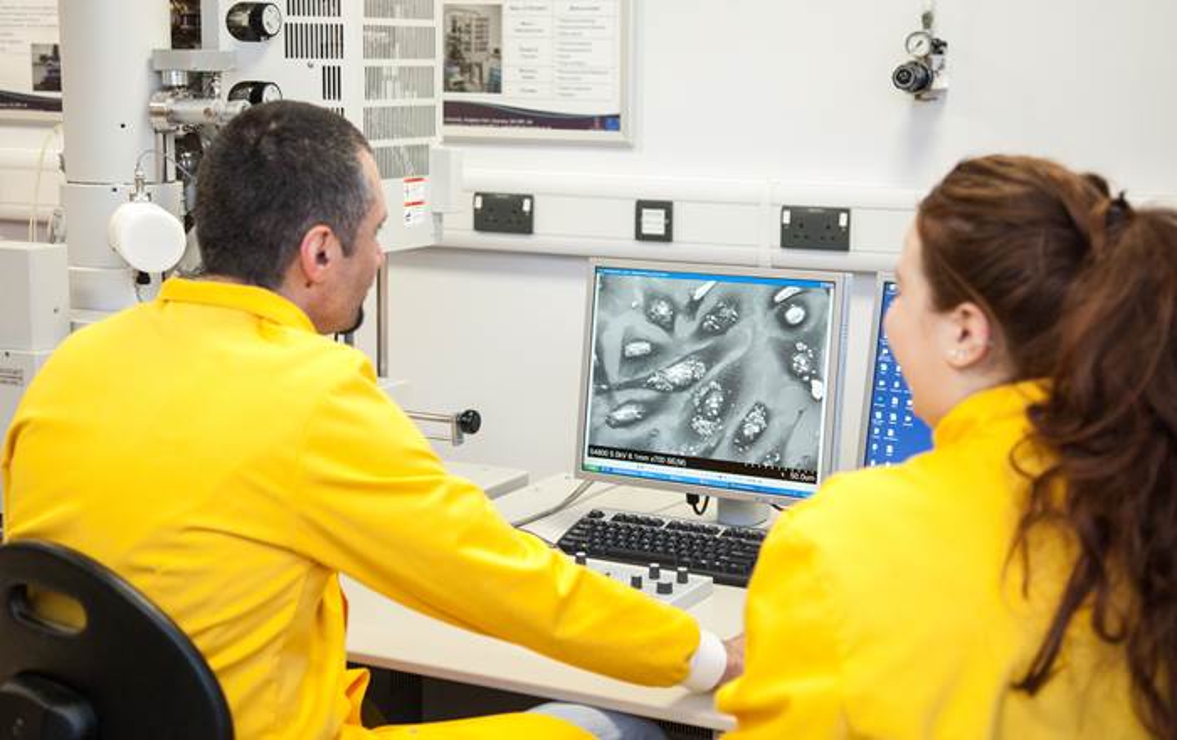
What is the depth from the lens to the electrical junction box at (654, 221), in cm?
313.3
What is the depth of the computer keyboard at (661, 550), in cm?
223.6
